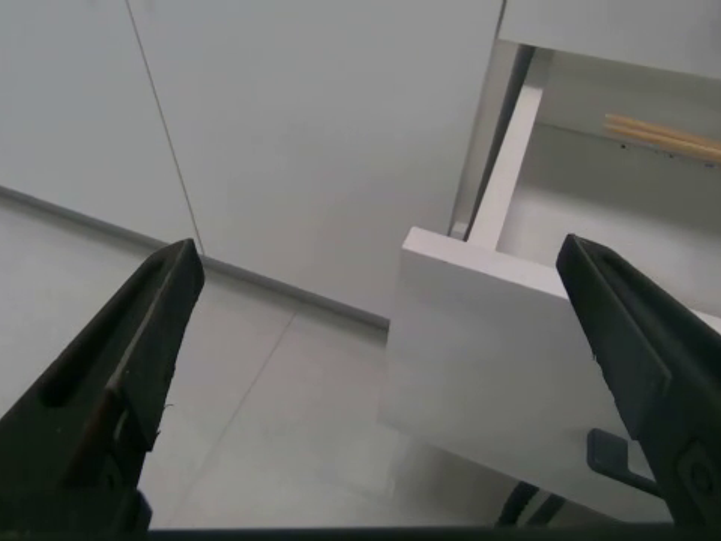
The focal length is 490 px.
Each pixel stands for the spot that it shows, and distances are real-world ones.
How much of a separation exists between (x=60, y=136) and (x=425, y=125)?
0.530m

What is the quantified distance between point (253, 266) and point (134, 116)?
0.255 m

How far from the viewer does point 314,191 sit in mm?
578

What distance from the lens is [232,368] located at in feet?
2.437

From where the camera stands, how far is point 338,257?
644mm

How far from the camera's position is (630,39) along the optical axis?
1.190 feet

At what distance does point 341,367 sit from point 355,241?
9.05 inches

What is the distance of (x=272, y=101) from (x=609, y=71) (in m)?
0.363

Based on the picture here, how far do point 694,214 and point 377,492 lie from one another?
19.13 inches

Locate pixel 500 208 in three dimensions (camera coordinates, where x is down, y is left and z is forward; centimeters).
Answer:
(-3.9, -8.5, 30.8)

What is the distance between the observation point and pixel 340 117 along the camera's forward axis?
49.7 centimetres

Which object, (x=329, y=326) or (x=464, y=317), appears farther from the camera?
(x=329, y=326)

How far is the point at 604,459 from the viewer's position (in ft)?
0.929

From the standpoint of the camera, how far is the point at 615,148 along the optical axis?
1.907 feet

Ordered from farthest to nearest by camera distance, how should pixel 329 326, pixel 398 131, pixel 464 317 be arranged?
1. pixel 329 326
2. pixel 398 131
3. pixel 464 317

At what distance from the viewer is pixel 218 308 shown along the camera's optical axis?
31.99 inches

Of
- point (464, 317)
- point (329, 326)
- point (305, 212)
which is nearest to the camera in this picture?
point (464, 317)

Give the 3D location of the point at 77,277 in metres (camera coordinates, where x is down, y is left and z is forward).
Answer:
(0.012, 0.499, 0.835)

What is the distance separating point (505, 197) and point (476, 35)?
164 millimetres

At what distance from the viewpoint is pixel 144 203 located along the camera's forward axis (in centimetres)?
71.5

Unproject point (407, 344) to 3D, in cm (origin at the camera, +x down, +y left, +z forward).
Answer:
(4.5, -2.7, 29.8)

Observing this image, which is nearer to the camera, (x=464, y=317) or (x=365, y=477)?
(x=464, y=317)

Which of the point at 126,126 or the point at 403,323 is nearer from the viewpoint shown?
the point at 403,323
